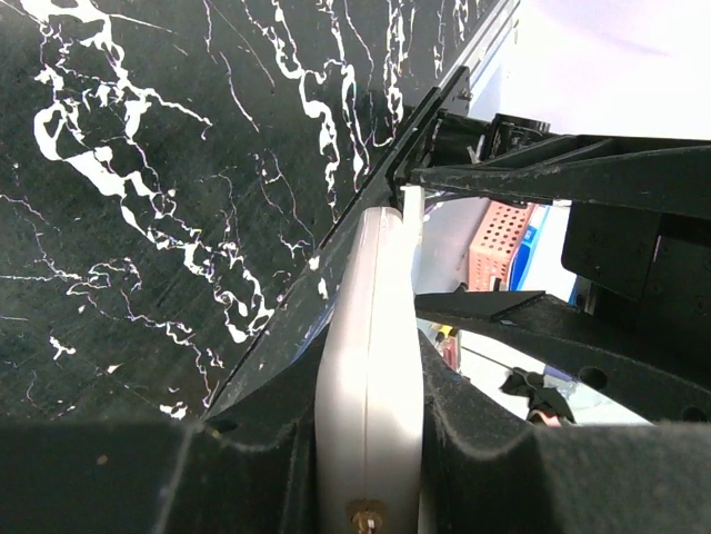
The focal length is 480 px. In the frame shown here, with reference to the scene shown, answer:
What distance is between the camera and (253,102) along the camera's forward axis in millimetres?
290

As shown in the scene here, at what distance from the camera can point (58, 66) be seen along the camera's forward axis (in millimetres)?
192

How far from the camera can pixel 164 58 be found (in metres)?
0.231

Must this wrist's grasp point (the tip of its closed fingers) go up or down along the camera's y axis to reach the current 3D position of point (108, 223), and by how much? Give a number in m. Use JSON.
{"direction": "up", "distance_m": 0.040}

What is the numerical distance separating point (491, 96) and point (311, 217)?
447 millimetres

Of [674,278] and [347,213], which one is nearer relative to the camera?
[674,278]

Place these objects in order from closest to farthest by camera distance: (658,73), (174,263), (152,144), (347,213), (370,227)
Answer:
(370,227)
(152,144)
(174,263)
(347,213)
(658,73)

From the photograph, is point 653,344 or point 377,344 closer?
point 377,344

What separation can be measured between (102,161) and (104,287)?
6.2 cm

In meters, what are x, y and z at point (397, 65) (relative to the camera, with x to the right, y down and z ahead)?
(0.038, -0.180, 0.429)

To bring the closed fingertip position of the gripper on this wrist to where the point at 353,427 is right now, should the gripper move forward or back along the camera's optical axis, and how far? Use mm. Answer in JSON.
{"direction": "back", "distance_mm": 73}

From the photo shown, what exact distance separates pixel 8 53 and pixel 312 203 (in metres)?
0.223

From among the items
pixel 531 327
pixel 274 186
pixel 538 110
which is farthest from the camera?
pixel 538 110

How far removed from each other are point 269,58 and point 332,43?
0.067 meters

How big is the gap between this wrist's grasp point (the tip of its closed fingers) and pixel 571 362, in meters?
0.077

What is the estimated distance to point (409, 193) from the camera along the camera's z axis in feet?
0.580

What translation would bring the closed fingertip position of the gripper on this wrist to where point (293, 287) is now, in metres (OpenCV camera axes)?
(-0.056, -0.002, 0.247)

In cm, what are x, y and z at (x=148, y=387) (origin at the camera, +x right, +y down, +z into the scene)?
(-12.1, 7.1, 28.7)

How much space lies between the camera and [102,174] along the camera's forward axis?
8.73 inches

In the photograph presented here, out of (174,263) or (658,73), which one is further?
(658,73)

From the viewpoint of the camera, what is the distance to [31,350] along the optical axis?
0.218 m

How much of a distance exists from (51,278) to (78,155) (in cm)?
5.5

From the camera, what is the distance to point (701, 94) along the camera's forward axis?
2.051ft

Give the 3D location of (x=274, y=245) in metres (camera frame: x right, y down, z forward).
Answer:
(-0.058, -0.016, 0.353)

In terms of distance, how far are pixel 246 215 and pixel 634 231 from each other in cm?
22.5

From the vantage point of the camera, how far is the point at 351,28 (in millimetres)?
351

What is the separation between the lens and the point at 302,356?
0.363 feet
